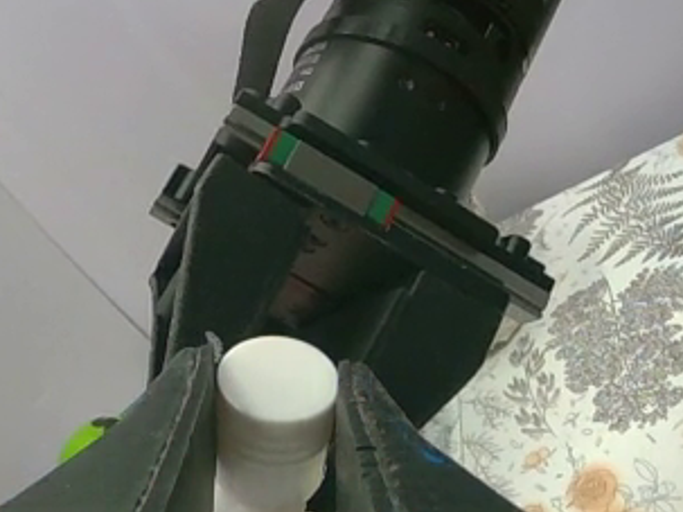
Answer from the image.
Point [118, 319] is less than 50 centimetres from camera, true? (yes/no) No.
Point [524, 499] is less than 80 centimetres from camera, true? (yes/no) Yes.
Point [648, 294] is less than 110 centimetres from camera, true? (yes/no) Yes.
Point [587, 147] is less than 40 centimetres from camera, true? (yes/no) No.
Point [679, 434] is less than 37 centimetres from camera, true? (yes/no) No.
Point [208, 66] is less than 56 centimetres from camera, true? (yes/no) No.
